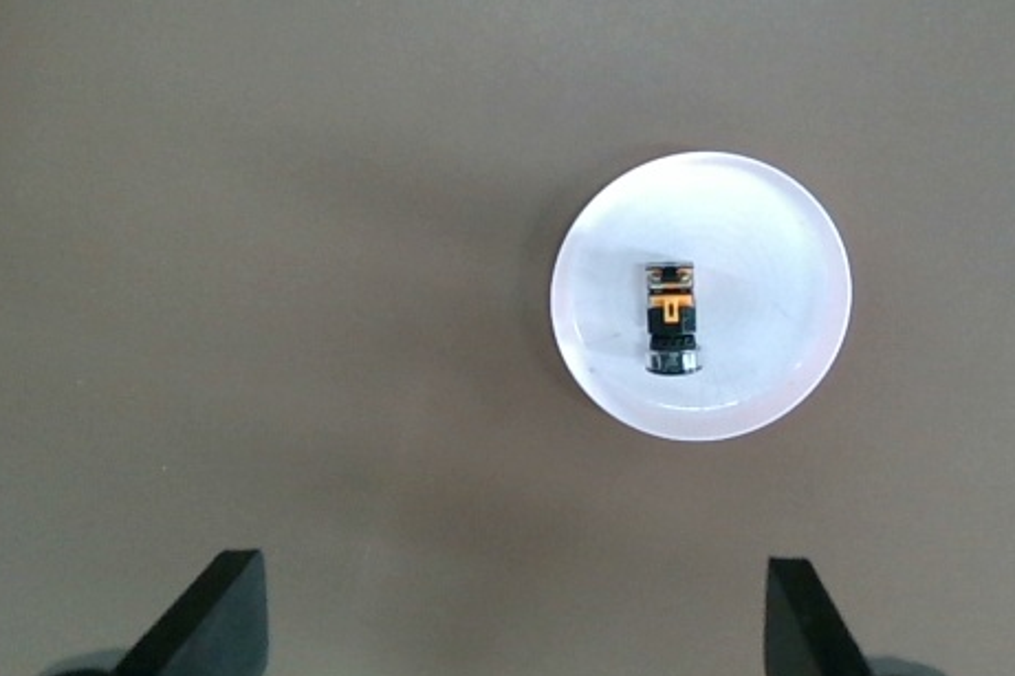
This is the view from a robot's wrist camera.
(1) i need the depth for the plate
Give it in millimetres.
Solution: 531 millimetres
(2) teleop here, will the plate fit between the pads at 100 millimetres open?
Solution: no
